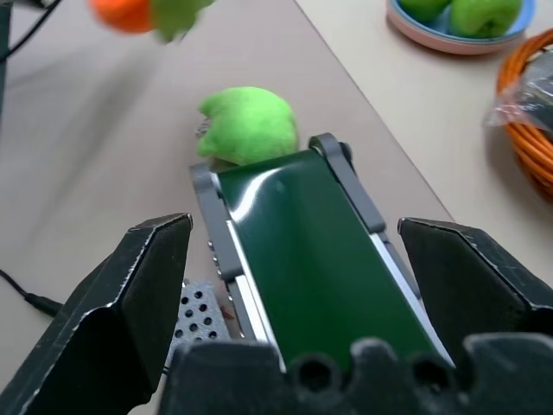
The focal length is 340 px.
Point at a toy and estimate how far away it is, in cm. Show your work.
Pixel: (251, 129)
Edges: (206, 125), (295, 125)
Size in pixels = 295 - 206 = 89 px
Physical size ~ 8.1 cm
Distance from the camera = focal length * physical size / size in pixels = 340 * 8.1 / 89 = 30.9 cm
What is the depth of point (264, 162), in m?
0.26
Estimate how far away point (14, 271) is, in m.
0.27
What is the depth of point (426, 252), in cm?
8.8
